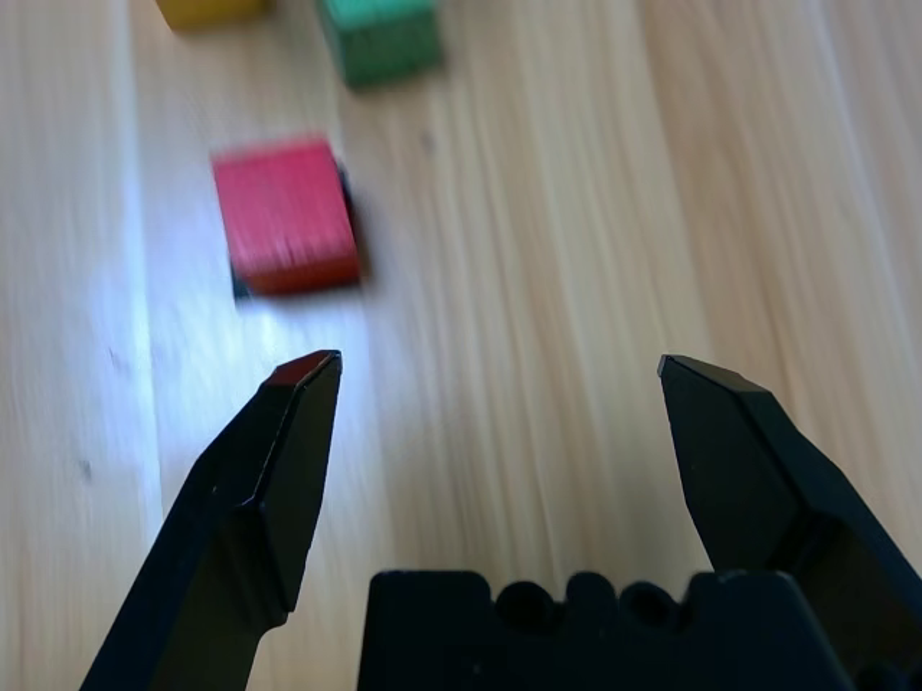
In pixel coordinates where y counts downward from the top row, which of the green block located at column 382, row 39 or the red block located at column 280, row 193 has the smaller y value?
A. the green block
B. the red block
A.

Trimming the image upward from its lower edge, which of the red block located at column 280, row 193 or the green block located at column 382, row 39 is the first to be trimmed off?
A. the green block
B. the red block
B.

From the camera's own point of view, is the red block located at column 280, row 193 toward its left or right?
A. left
B. right
A.

Hooking the red block located at column 280, row 193 and towing it rightward across the picture would take it which way, toward the centre or away from the centre?
A. away from the centre
B. toward the centre
B.

